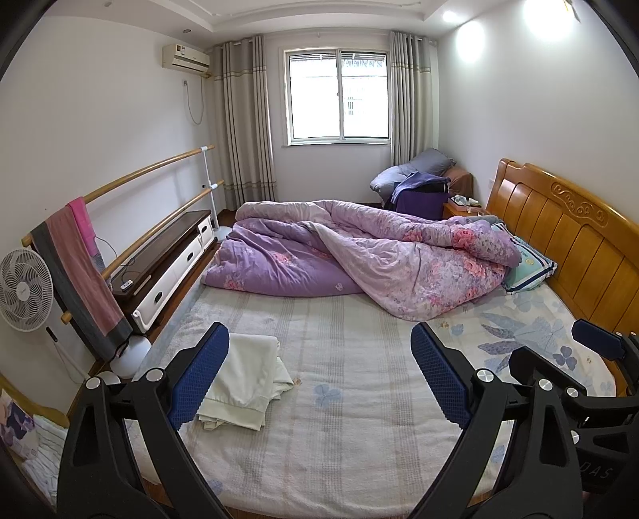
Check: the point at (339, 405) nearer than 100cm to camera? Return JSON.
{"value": true}

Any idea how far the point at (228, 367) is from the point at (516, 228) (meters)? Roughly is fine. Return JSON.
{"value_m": 1.85}

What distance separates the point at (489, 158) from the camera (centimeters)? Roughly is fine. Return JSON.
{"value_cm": 172}

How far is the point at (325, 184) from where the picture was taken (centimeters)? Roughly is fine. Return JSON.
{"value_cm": 323}

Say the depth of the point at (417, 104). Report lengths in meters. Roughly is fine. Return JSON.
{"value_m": 2.57}

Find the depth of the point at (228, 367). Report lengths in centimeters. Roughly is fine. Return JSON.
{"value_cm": 69}

